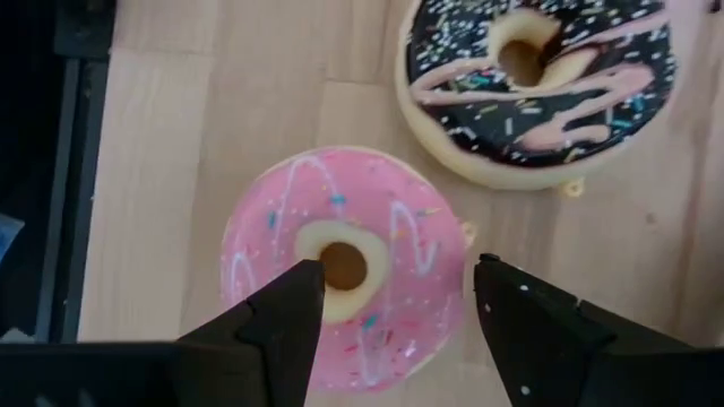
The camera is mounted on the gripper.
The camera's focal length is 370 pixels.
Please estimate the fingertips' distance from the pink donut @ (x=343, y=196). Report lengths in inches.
Approximately 1.1 inches
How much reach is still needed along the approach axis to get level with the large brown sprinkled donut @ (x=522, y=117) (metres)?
Approximately 0.010 metres
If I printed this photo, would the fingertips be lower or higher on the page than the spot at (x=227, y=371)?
Higher
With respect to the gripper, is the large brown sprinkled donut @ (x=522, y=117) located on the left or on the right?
Right
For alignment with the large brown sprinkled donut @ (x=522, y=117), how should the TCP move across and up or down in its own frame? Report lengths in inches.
1.3 inches right, then 1.7 inches up
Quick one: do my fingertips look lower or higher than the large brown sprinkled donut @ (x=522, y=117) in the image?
Lower
